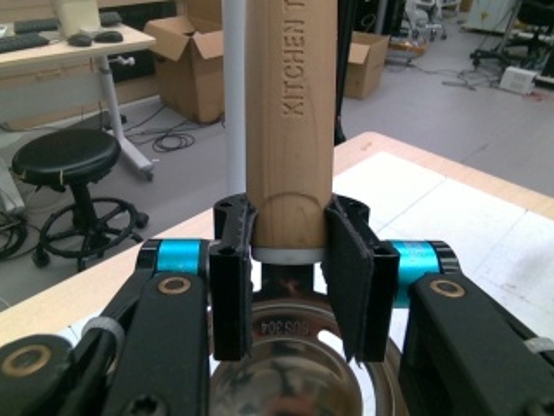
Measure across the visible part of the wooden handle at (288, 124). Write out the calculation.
Physical size ≈ 2.4 cm
Endpoints: (246, 124), (333, 124)
Apparent size = 333 − 246 = 87 px
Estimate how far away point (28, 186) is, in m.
1.770
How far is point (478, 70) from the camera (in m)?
3.376
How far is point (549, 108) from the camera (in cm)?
266.2
